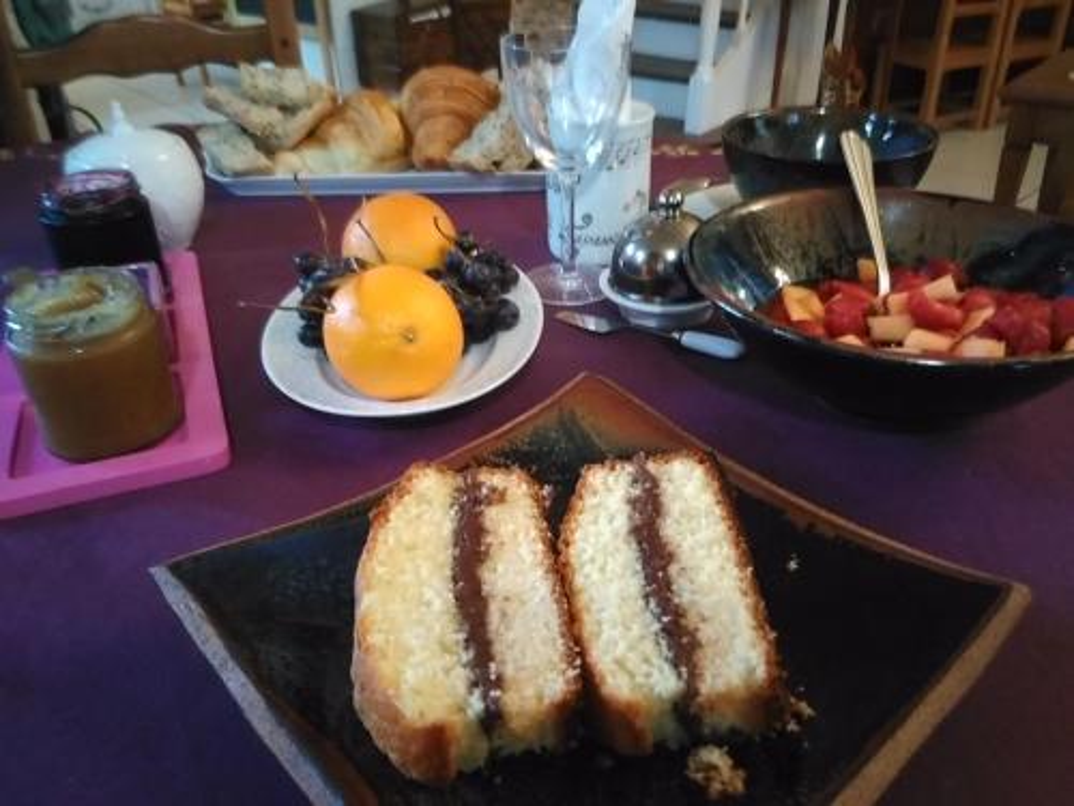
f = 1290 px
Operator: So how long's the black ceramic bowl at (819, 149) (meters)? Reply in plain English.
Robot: The longest visible dimension of the black ceramic bowl at (819, 149) is 0.149 meters.
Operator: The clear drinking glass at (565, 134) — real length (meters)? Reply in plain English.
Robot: Lengthwise, the clear drinking glass at (565, 134) comes in at around 0.182 meters.
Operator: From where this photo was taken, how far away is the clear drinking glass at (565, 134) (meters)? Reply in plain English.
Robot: The estimated depth of the clear drinking glass at (565, 134) from the camera is 0.840 meters.
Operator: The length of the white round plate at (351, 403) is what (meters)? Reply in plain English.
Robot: Measured end to end, the white round plate at (351, 403) is approximately 0.163 meters.
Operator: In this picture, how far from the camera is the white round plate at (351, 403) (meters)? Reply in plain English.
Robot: The range from the camera to the white round plate at (351, 403) is 0.752 meters.
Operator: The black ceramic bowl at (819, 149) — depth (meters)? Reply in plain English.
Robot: The z-distance from the camera to the black ceramic bowl at (819, 149) is 0.938 meters.
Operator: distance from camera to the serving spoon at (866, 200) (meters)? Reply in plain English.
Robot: The estimated depth of the serving spoon at (866, 200) from the camera is 0.802 meters.
